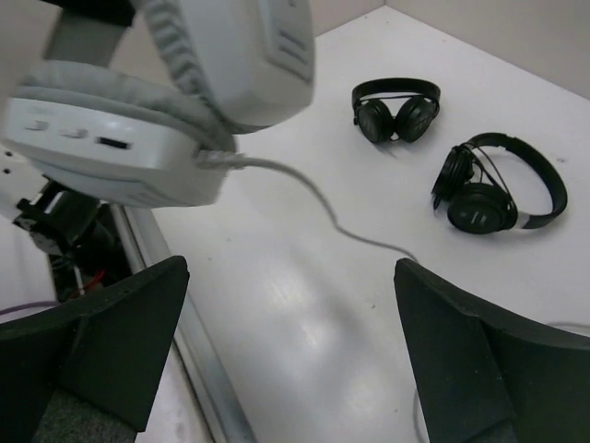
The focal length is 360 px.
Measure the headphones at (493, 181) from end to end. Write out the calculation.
Physical size: about 17.2 cm
Endpoints: (433, 188), (559, 175)
Apparent size = sqrt((559 - 433)^2 + (188 - 175)^2) = 127 px
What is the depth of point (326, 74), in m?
0.742
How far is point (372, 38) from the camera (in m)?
0.795
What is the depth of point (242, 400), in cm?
40.0
